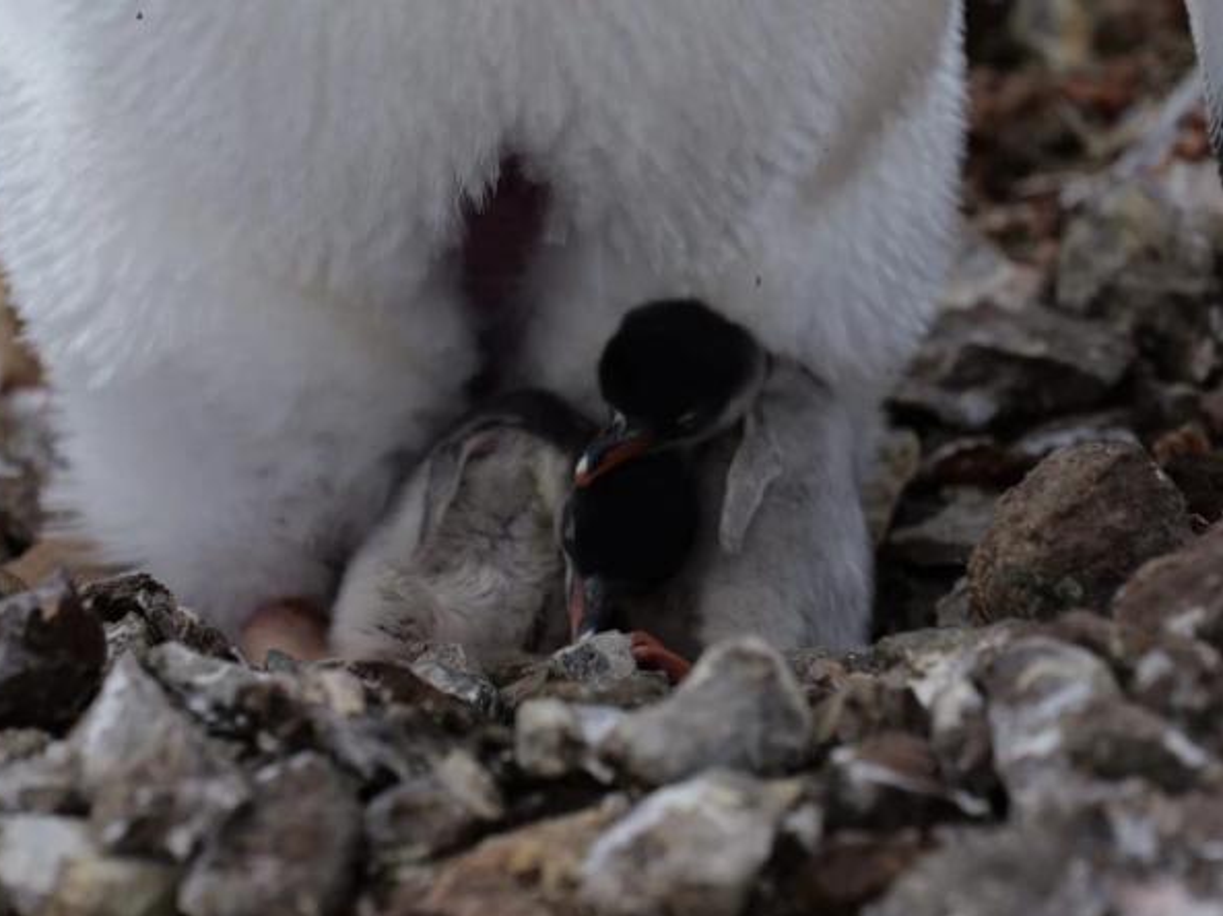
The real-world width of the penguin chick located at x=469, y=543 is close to 6.3 centimetres.
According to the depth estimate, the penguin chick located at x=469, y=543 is 102.6 centimetres from the camera.
